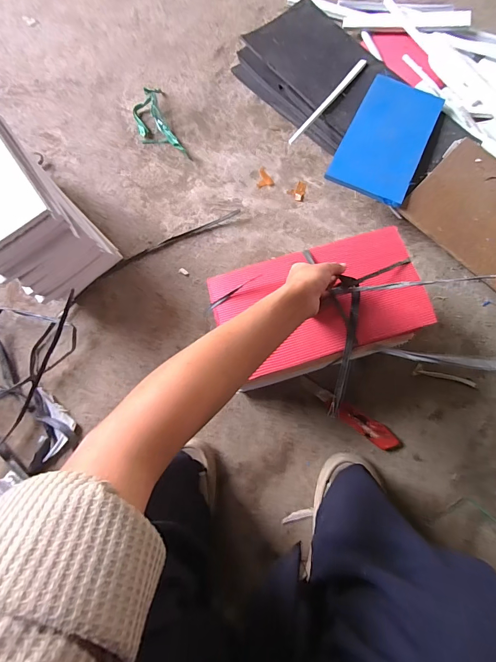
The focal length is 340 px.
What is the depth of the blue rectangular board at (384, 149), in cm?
65.7
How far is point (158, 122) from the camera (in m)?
0.696
